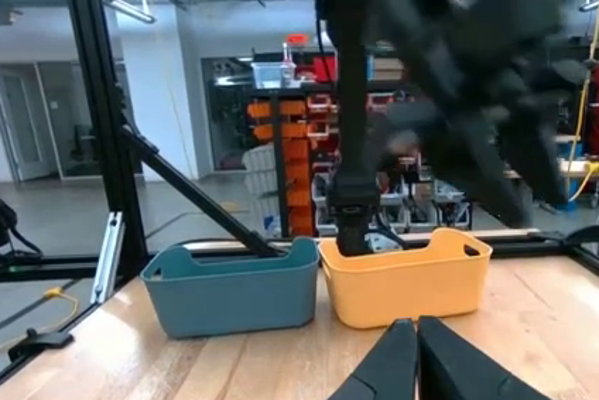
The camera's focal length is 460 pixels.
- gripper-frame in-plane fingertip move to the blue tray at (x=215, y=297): 18.2 centimeters to the left, then 16.9 centimeters down.
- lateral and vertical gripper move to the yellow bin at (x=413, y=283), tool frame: 4.3 centimeters to the right, then 16.5 centimeters down.
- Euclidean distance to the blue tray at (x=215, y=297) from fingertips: 44.5 centimeters.
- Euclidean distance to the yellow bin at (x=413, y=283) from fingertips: 43.5 centimeters.
